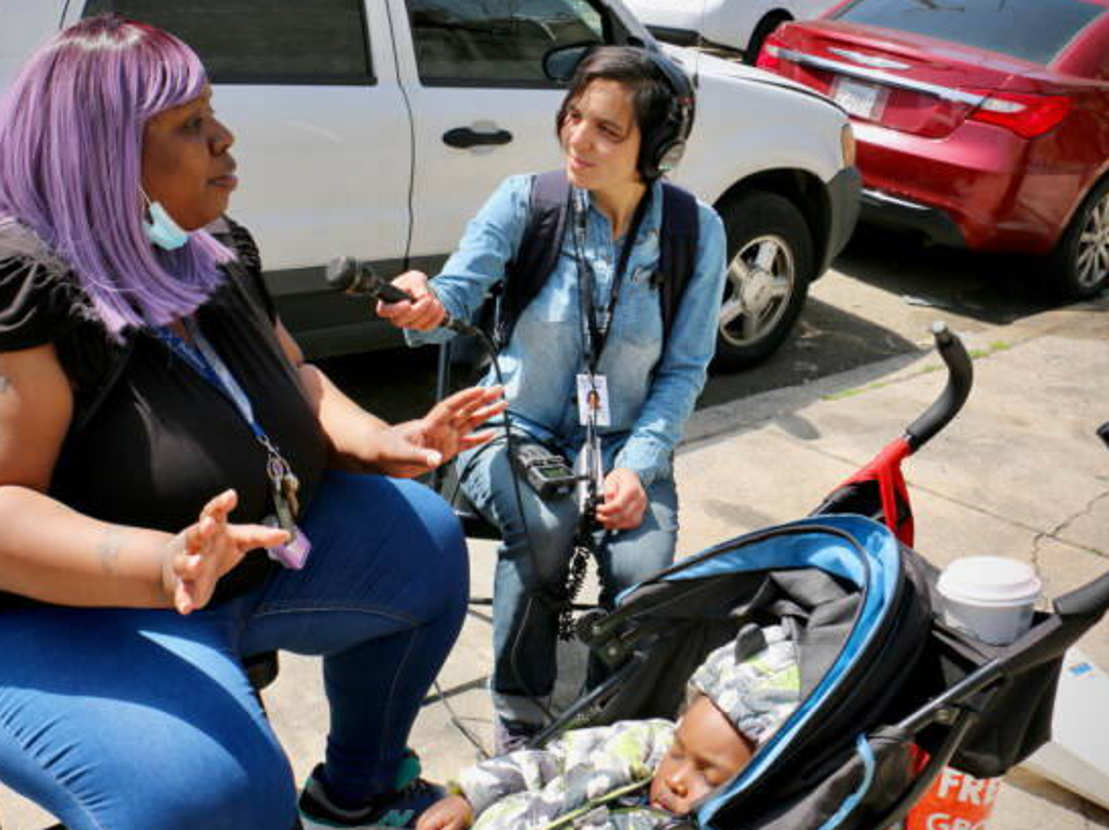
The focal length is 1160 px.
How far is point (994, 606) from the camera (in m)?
1.66
